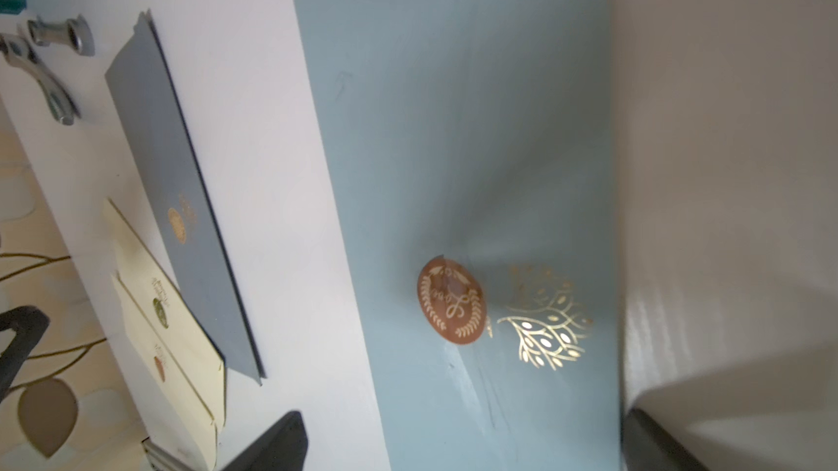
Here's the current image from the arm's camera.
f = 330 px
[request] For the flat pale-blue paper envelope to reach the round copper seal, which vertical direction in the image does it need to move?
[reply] Down
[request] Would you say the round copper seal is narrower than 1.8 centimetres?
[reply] No
